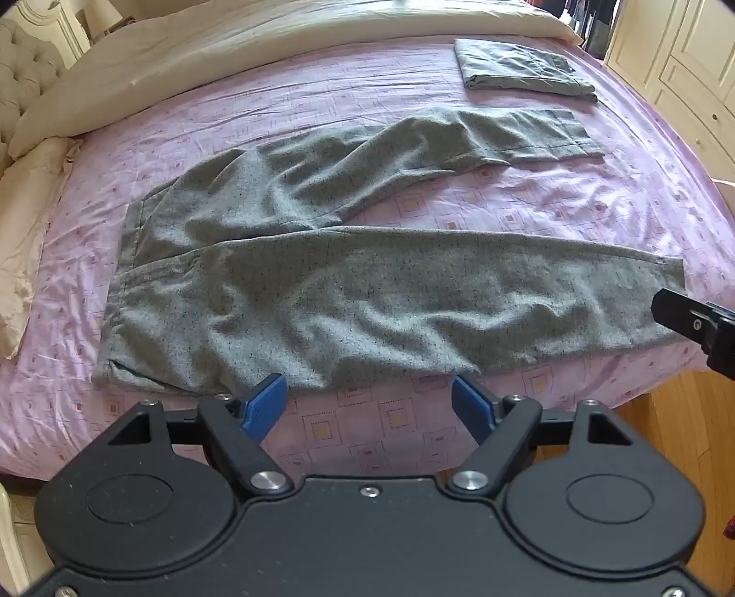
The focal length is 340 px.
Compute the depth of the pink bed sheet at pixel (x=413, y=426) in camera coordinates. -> 13.3 inches
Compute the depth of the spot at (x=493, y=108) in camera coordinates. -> 20.2 inches
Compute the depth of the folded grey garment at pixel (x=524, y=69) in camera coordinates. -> 21.7 inches
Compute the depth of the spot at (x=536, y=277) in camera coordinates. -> 14.7 inches
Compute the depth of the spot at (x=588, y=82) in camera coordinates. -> 20.4 inches
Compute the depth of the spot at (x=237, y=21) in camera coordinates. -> 28.7 inches
